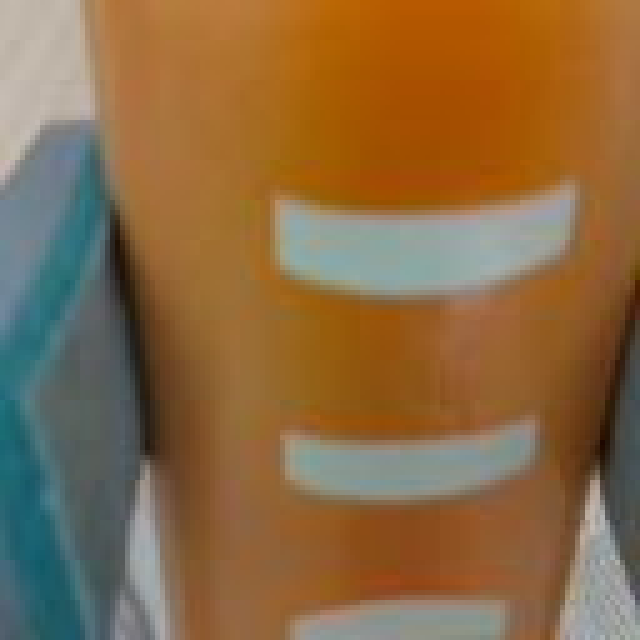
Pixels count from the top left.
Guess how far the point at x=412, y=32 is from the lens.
46 mm

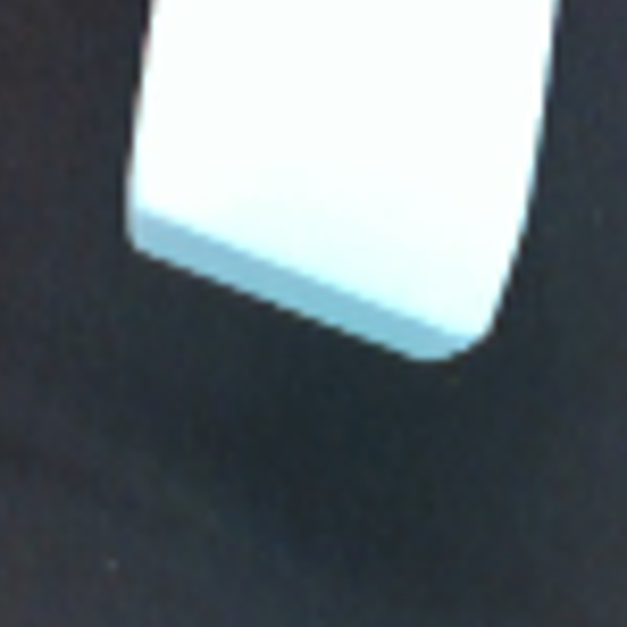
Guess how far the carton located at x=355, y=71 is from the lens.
131 mm

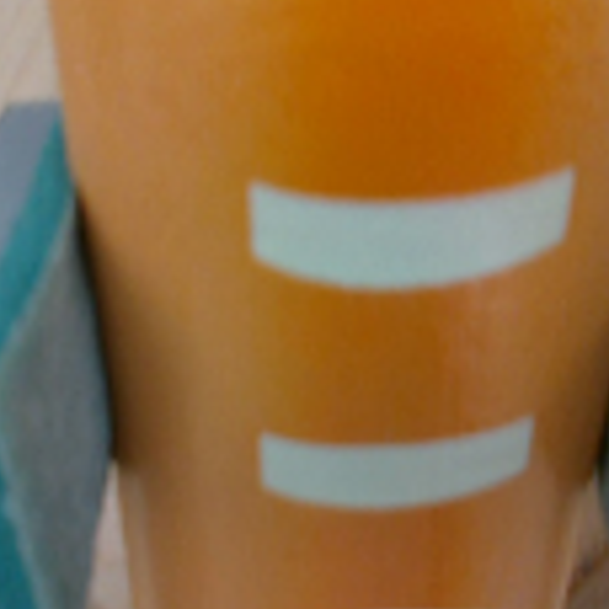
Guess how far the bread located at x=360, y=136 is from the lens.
60 mm

